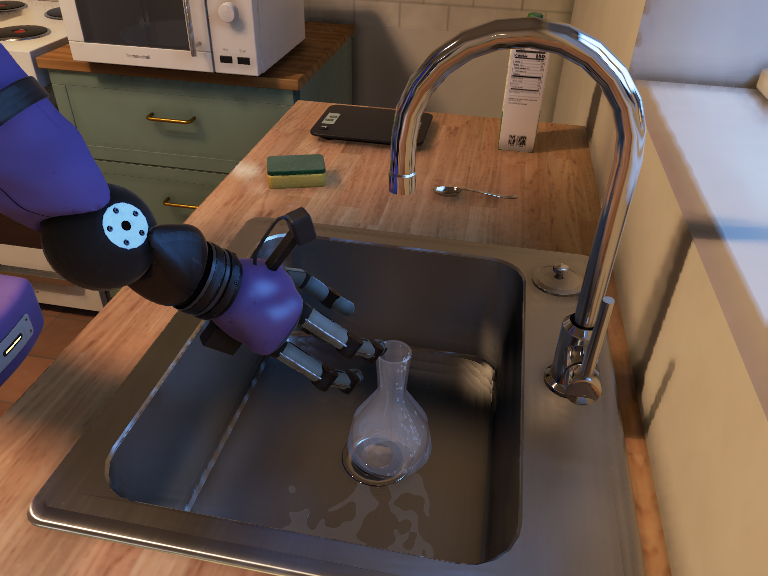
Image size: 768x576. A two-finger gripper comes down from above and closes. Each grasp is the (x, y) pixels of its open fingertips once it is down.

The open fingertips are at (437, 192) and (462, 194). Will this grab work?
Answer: No

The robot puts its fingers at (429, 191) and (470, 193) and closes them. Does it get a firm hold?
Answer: Yes

